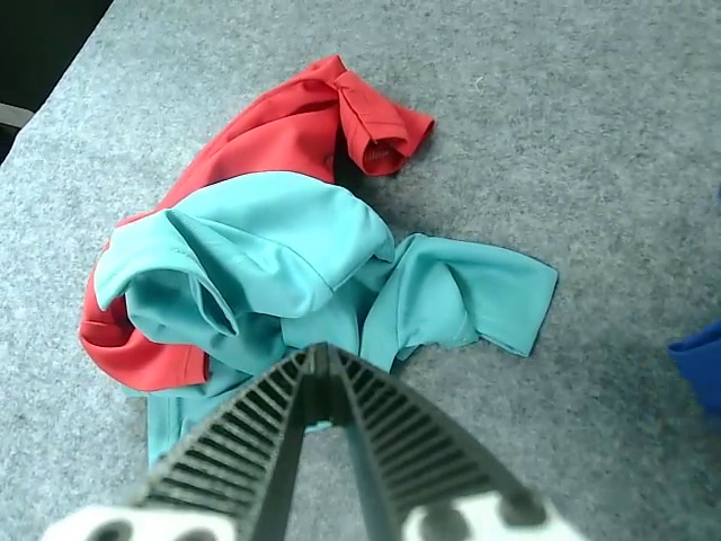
Taking pixel (620, 311) as the reference, how far behind it is pixel (221, 108) in depth? Measure in cm. Tell me briefly.
About 12.6cm.
Please tell me whether pixel (562, 133) or pixel (86, 223) is farther from the camera. Tell me briefly.
My answer is pixel (86, 223).
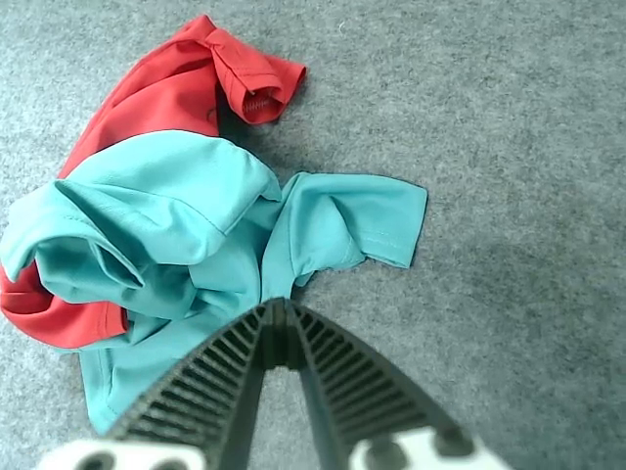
Taking pixel (414, 448) as the reference, how far behind it is pixel (209, 220) in depth? Measure in cm. Tell me briefly.
About 15.5cm.
Please tell me whether pixel (111, 125) or pixel (37, 99) is farther from the camera. Tell me briefly.
My answer is pixel (37, 99).
